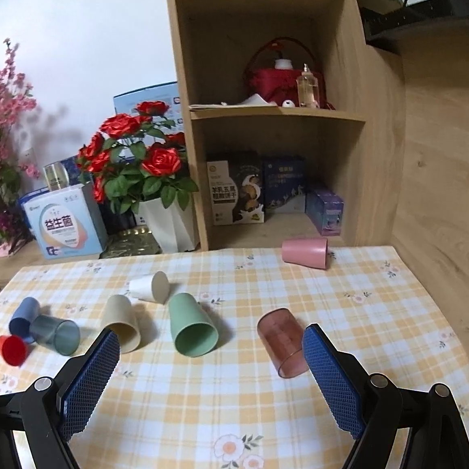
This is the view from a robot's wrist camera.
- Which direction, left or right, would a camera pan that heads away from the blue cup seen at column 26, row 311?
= right
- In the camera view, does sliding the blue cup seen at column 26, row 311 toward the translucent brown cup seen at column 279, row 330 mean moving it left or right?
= right
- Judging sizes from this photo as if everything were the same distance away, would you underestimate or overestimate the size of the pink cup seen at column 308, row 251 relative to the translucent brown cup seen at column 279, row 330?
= underestimate
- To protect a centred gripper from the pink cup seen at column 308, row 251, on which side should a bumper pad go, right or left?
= right
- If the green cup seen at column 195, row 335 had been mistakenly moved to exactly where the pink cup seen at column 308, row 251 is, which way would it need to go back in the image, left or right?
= left
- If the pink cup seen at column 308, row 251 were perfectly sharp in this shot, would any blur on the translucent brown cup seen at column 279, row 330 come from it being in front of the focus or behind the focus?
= in front of the focus
